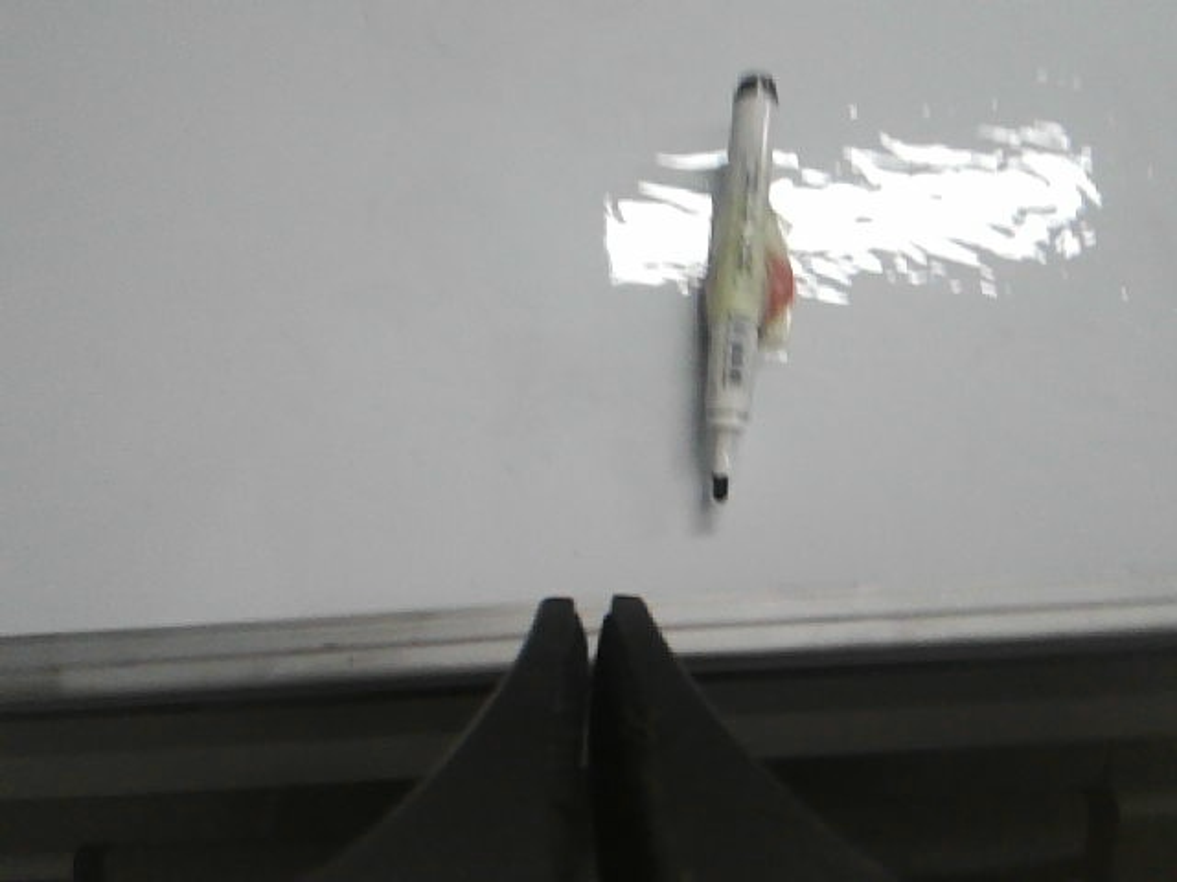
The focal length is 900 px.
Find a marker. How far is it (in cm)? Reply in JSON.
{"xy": [738, 274], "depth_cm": 28.8}
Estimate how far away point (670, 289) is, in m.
0.314
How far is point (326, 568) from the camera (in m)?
0.286
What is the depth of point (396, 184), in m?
0.322
